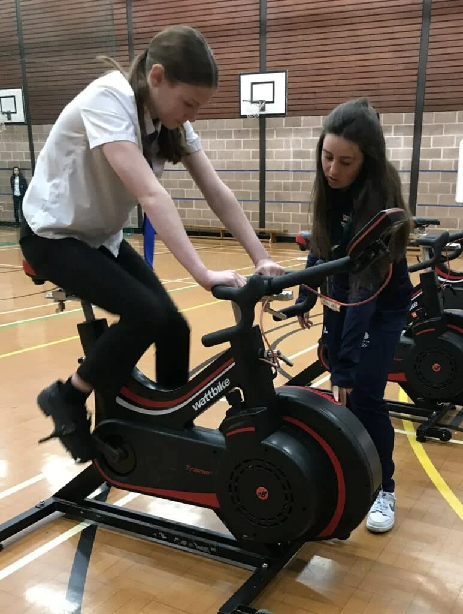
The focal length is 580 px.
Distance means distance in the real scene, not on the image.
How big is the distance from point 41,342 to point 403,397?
2.76 metres

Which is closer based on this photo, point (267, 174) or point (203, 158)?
point (203, 158)

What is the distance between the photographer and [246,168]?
448 inches

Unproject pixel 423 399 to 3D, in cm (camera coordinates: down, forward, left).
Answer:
(49, 310, -103)

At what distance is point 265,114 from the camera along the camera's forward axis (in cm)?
1084

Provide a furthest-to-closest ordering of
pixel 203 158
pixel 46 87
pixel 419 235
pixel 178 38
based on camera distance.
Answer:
pixel 46 87 > pixel 419 235 > pixel 203 158 > pixel 178 38

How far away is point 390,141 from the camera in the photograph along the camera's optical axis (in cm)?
1000

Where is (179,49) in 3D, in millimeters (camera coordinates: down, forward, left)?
(-670, 1512, 136)

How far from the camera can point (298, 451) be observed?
5.32 feet

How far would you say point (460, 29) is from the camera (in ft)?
29.9

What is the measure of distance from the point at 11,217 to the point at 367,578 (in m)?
13.0

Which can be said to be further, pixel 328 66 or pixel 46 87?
pixel 46 87

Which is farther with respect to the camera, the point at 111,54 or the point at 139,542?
the point at 111,54

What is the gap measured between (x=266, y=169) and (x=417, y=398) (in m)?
8.71

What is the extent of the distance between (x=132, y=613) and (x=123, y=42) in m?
12.1

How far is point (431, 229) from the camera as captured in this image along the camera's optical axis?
9859 millimetres

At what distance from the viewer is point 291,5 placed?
1025cm

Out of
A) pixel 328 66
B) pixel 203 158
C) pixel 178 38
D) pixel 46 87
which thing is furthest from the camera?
pixel 46 87

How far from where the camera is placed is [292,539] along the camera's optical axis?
168 centimetres

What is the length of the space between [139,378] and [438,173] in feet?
29.5

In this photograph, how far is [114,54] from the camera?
11.9 meters

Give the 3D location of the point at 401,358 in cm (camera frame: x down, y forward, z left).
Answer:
(27, 298, -87)

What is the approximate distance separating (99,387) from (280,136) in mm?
9800
